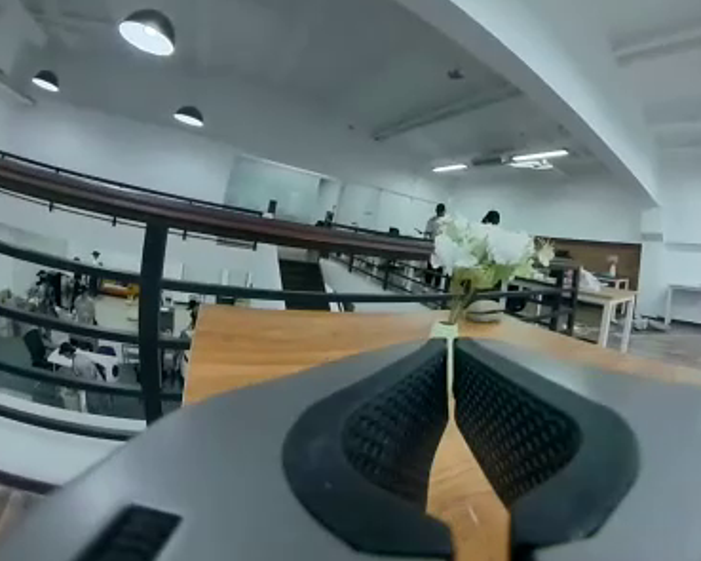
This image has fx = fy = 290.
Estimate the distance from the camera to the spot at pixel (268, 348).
58.1cm
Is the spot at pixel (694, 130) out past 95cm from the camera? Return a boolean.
true
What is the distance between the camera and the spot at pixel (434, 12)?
96.5cm
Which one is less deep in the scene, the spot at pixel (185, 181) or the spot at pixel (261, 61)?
the spot at pixel (261, 61)
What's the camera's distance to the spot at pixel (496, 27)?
98.3cm
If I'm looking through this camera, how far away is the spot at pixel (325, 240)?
96.7cm
